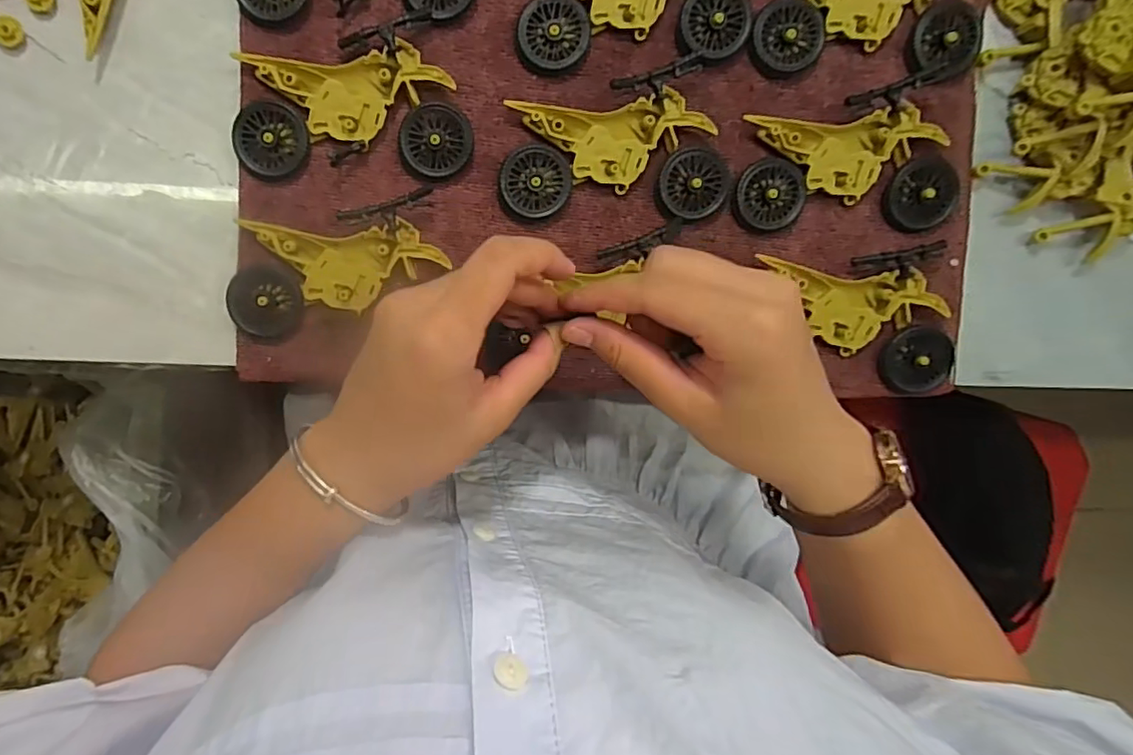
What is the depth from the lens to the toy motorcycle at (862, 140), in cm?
30.5
